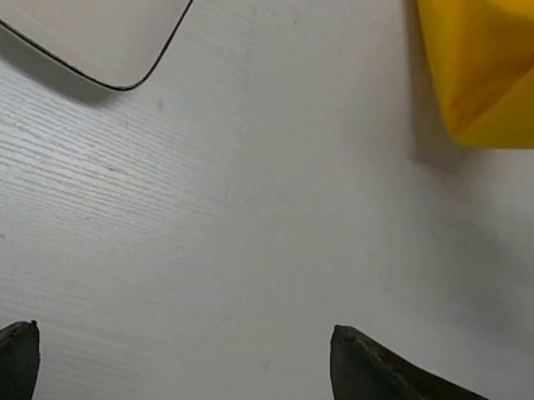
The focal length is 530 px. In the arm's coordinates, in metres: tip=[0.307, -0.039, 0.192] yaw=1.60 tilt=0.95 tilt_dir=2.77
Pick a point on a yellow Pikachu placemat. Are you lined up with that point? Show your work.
Yellow Pikachu placemat: pixel (503, 47)
Where the gripper would land if lowered straight down: (48, 294)
Offset right in the image ≈ 0.294 m
Offset up in the image ≈ 0.166 m
Image right, in the arm's axes = (cos(yaw), sin(yaw)) = (cos(1.60), sin(1.60)) = (-0.029, 1.000)
Image up, in the arm's axes = (-sin(yaw), cos(yaw)) = (-1.000, -0.029)
Move = offset right × image right + offset up × image up = 0.294 × (-0.029, 1.000) + 0.166 × (-1.000, -0.029) = (-0.175, 0.289) m
Goal = tip + move = (0.307, -0.039) + (-0.175, 0.289) = (0.132, 0.250) m
Length of the move = √((-0.175)² + 0.289²) = 0.338 m
Lined up (within 0.02 m)? 0.338 ≥ 0.02, so no
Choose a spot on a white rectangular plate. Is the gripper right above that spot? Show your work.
White rectangular plate: pixel (104, 8)
Where the gripper would land if lowered straight down: (48, 294)
Offset right in the image ≈ 0.032 m
Offset up in the image ≈ 0.166 m
Image right, in the arm's axes = (cos(yaw), sin(yaw)) = (cos(1.60), sin(1.60)) = (-0.029, 1.000)
Image up, in the arm's axes = (-sin(yaw), cos(yaw)) = (-1.000, -0.029)
Move = offset right × image right + offset up × image up = 0.032 × (-0.029, 1.000) + 0.166 × (-1.000, -0.029) = (-0.167, 0.027) m
Goal = tip + move = (0.307, -0.039) + (-0.167, 0.027) = (0.140, -0.012) m
Length of the move = √((-0.167)² + 0.027²) = 0.169 m
Lined up (within 0.02 m)? 0.169 ≥ 0.02, so no
